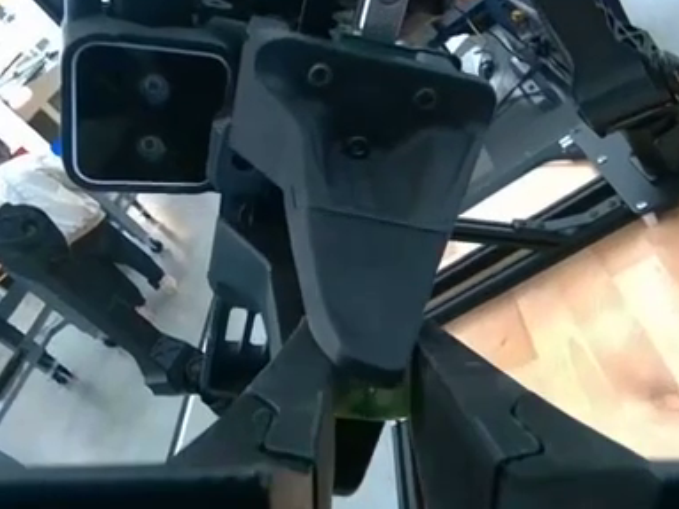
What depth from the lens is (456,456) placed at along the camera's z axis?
2.99 inches

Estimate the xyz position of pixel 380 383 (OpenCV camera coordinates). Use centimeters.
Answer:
(0.6, 2.1, 9.3)

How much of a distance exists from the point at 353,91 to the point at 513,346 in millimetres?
523

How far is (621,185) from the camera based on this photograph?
0.61 metres

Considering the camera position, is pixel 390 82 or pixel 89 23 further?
pixel 89 23

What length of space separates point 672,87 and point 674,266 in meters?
0.17

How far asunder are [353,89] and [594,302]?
0.52m

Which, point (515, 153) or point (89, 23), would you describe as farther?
point (515, 153)

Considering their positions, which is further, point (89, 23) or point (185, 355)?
point (185, 355)

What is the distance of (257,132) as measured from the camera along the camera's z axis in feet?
0.39

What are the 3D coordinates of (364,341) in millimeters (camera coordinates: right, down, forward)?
(4, 14, 93)

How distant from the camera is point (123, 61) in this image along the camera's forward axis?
142 mm

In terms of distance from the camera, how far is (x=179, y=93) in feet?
0.49

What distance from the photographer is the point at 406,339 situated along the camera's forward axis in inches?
3.72

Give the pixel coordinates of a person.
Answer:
(22, 187)

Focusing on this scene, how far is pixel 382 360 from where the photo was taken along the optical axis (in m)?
0.09

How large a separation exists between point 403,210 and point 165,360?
0.67 meters

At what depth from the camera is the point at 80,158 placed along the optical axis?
0.15 meters
